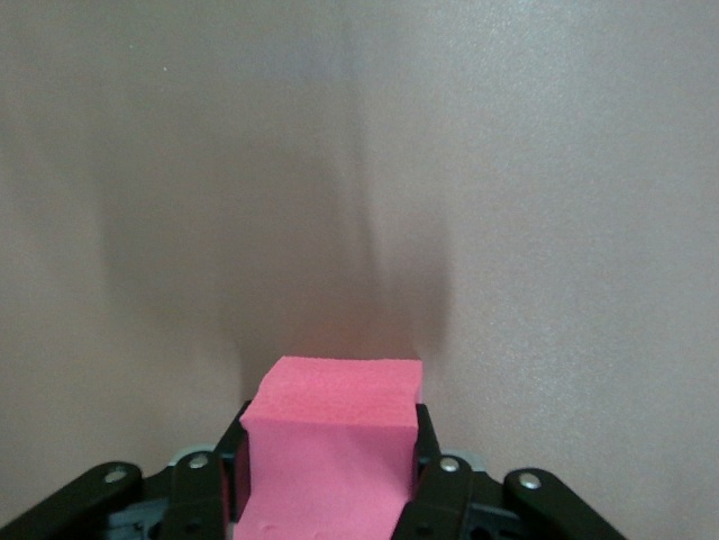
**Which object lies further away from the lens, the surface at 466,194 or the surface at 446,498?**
the surface at 466,194

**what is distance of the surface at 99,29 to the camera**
178 millimetres

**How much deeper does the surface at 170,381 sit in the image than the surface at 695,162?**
37 millimetres

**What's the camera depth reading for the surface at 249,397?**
192 millimetres

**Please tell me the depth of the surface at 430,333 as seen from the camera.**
178 millimetres

